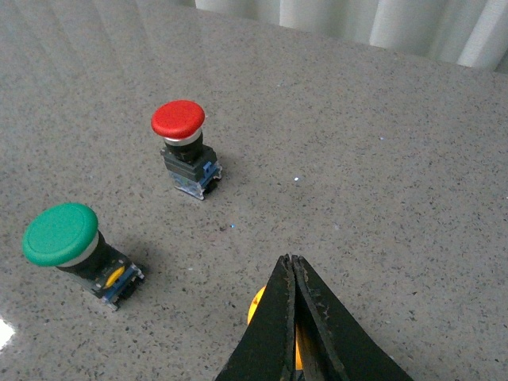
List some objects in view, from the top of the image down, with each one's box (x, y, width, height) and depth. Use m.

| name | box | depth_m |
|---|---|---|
| red push button | [152, 100, 53, 40] | 0.220 |
| green push button | [22, 203, 76, 64] | 0.167 |
| yellow push button | [104, 267, 21, 21] | 0.193 |

